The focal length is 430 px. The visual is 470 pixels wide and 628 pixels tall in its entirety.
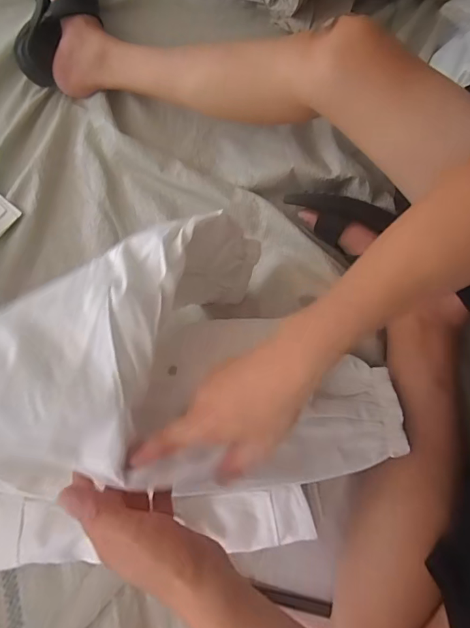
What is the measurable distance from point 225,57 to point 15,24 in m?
0.434

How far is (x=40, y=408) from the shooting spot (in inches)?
16.25

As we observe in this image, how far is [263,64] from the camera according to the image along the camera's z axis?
486mm

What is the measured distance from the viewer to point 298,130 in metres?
0.600

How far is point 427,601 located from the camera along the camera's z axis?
1.536ft

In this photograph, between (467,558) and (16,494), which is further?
(16,494)

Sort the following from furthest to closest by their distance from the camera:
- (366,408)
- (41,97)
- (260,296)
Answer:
(41,97)
(260,296)
(366,408)

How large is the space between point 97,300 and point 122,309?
28mm

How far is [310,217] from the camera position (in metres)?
0.590

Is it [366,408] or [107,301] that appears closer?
[107,301]

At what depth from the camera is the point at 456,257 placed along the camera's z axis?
1.204ft

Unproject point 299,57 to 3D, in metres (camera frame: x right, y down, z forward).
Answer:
(0.081, -0.323, 0.462)

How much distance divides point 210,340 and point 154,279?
0.146 m

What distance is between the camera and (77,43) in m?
0.626

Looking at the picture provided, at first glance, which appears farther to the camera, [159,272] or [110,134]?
[110,134]

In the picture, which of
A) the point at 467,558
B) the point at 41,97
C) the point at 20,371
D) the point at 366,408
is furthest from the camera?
the point at 41,97

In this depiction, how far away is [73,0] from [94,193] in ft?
1.178

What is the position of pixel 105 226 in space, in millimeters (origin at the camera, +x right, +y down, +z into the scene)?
(-195, -147, 643)

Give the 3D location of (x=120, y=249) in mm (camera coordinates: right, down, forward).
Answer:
(-119, -77, 447)

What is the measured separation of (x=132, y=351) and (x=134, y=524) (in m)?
0.132

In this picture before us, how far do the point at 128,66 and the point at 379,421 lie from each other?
60.4cm

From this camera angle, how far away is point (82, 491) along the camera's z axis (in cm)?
40.1

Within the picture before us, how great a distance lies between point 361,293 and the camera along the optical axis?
14.62 inches
